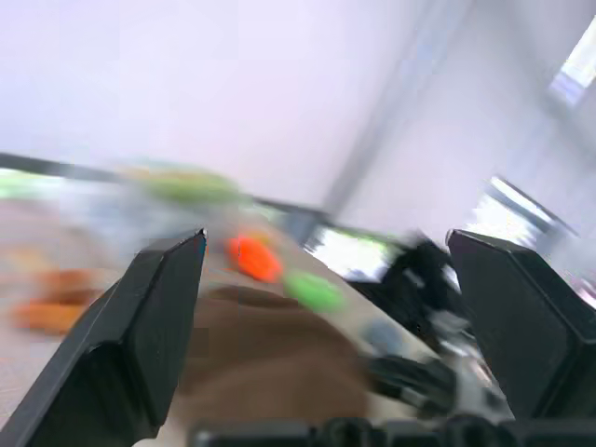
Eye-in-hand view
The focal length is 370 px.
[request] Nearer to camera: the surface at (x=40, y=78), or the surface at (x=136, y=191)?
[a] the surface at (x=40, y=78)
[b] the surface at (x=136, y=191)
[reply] b
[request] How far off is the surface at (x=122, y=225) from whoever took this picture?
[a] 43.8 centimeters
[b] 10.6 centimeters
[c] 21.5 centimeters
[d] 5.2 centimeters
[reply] a
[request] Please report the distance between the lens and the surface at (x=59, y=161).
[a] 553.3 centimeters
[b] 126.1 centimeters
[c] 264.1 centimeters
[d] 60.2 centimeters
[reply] d
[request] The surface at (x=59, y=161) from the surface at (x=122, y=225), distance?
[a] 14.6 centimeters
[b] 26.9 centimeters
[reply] b
